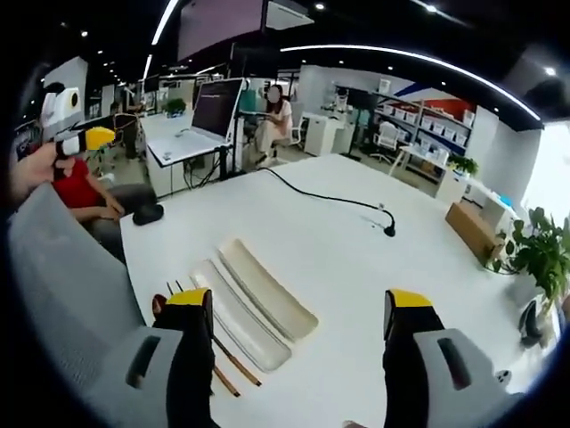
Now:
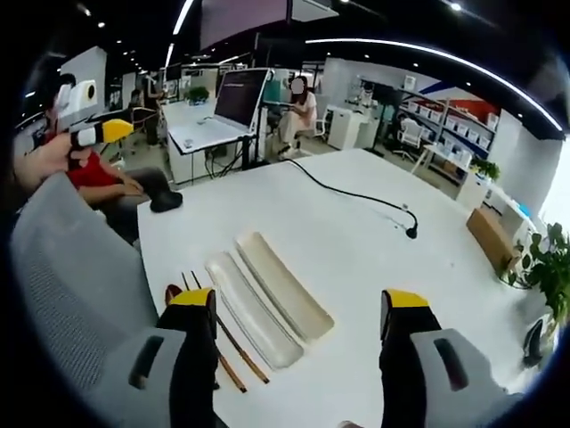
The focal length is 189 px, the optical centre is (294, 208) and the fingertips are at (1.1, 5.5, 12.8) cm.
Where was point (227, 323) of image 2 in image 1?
[214, 330]
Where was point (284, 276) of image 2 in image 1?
[266, 281]
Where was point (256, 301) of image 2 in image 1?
[241, 307]
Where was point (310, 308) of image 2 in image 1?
[294, 309]
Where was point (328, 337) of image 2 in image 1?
[313, 336]
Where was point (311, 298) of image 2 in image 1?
[294, 299]
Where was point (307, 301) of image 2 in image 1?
[291, 303]
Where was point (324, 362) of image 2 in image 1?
[313, 361]
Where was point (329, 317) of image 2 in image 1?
[313, 316]
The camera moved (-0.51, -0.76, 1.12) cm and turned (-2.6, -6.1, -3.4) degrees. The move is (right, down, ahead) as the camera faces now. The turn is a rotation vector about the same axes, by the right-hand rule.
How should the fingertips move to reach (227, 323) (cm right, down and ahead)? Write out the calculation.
Same point in image 1: (214, 330)
Lens distortion: too large to triangulate
Estimated depth ~ 23.9 cm
Right of the camera ~ -10.5 cm
Down from the camera ~ 17.9 cm
From the fingertips = (right, down, depth) - fingertips = (-10.5, 17.9, 23.9) - (1.1, 5.5, 12.8) = (-11.6, 12.4, 11.1) cm
Would the fingertips close on that exact spot? no
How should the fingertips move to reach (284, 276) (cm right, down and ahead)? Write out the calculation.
Same point in image 1: (266, 281)
Lens distortion: small
Without the rotation = (266, 281) rotated by (2.6, 6.1, 3.4) degrees = (283, 269)
Disparity in y = 269 - 276 = -7 px, too small to triangulate
Estimated depth ~ 32.2 cm
Right of the camera ~ -1.8 cm
Down from the camera ~ 12.2 cm
From the fingertips = (right, down, depth) - fingertips = (-1.8, 12.2, 32.2) - (1.1, 5.5, 12.8) = (-2.9, 6.7, 19.4) cm
Would the fingertips close on that exact spot? no
